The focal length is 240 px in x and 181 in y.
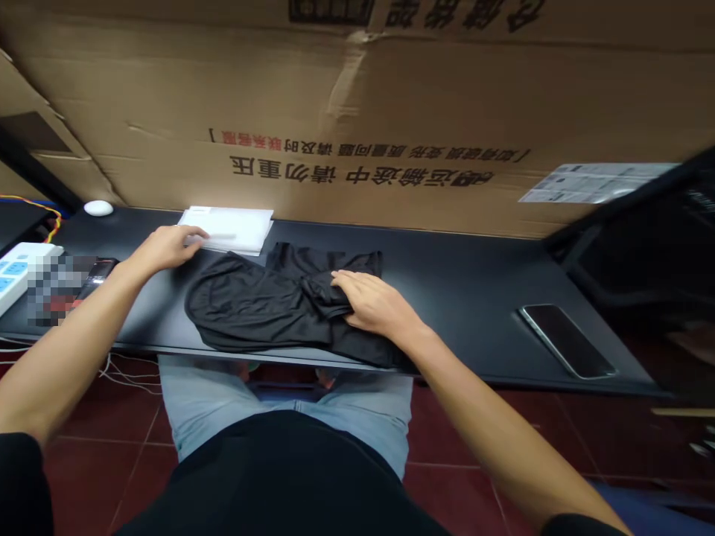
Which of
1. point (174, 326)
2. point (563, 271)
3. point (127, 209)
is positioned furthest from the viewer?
point (563, 271)

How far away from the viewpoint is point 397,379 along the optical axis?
531 mm

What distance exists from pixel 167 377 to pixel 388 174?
2.209 feet

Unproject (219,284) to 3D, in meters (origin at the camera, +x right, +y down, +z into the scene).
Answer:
(-0.241, 0.040, 0.376)

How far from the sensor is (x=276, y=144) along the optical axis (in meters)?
0.350

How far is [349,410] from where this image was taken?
473mm

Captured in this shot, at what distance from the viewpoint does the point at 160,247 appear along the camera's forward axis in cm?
30.0

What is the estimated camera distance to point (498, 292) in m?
0.716

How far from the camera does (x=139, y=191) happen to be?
1.335 ft

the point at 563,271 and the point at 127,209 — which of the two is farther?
the point at 563,271

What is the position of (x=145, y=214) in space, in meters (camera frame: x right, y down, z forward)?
(-0.509, -0.175, 0.461)

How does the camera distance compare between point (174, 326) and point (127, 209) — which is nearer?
point (174, 326)

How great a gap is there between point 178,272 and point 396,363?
0.445 metres

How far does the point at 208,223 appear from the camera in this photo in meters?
0.439

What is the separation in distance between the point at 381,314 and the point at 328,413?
0.303 metres

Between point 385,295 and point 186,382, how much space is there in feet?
1.429

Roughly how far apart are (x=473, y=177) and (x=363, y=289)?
352 millimetres

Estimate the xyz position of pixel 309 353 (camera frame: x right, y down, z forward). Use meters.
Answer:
(-0.074, 0.175, 0.367)

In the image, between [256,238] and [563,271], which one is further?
[563,271]

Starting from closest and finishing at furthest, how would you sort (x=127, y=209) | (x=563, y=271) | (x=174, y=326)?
(x=174, y=326) < (x=127, y=209) < (x=563, y=271)

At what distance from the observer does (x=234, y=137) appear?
1.080ft

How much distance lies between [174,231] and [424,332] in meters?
0.427

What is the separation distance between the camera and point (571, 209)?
2.130 feet
